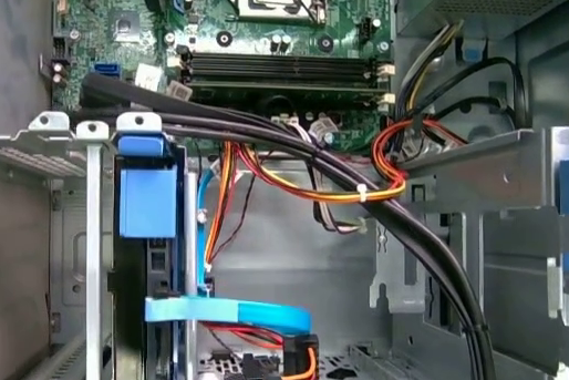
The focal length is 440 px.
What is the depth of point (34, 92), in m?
0.272
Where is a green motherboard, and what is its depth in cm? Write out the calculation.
Position in the image: (106, 26)
Opposite edges: (54, 29), (390, 29)
Size in pixels = 390 - 54 = 336 px
Actual size ≈ 24.5 cm
Distance = focal length × actual size / size in pixels = 440 × 24.5 / 336 = 32.1 cm
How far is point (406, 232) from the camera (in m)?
0.233
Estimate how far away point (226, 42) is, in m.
0.315
